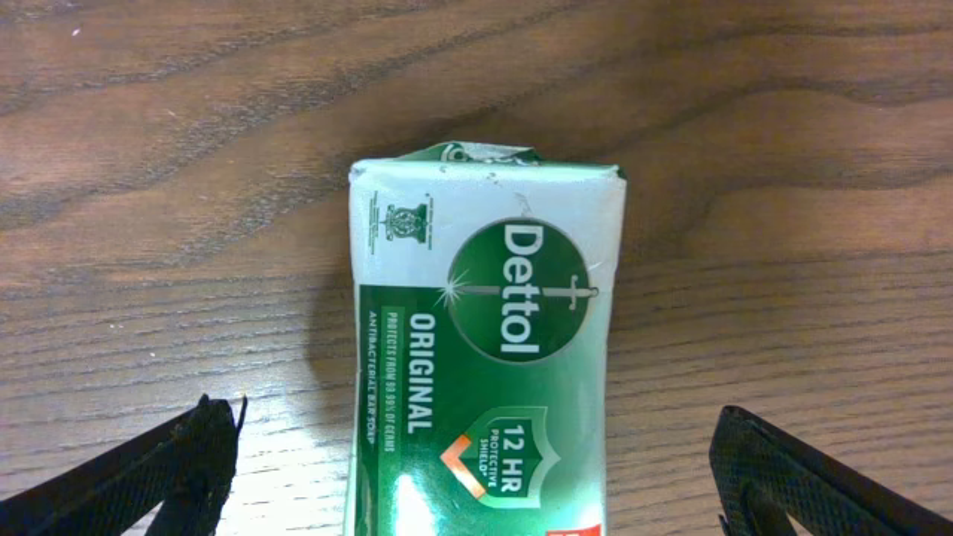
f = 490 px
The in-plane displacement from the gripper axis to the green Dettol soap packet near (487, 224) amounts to 0.1 inches to the right and 1.6 inches up.
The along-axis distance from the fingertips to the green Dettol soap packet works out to 0.5 inches.
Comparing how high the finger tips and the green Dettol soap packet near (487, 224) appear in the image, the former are lower.
